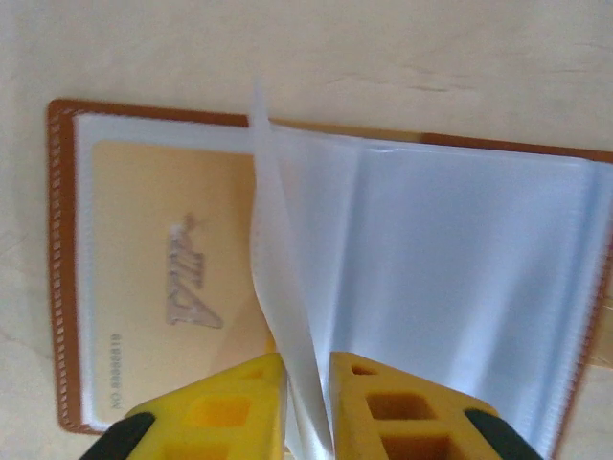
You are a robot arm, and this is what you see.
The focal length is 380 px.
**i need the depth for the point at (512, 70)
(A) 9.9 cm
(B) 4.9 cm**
(A) 9.9 cm

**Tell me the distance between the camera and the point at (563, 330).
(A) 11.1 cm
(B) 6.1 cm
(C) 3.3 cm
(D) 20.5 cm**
(A) 11.1 cm

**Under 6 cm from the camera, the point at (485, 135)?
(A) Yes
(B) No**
(B) No

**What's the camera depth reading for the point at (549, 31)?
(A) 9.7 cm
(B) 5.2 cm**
(A) 9.7 cm

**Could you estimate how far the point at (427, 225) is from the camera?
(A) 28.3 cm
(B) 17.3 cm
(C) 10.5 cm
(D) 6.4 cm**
(C) 10.5 cm

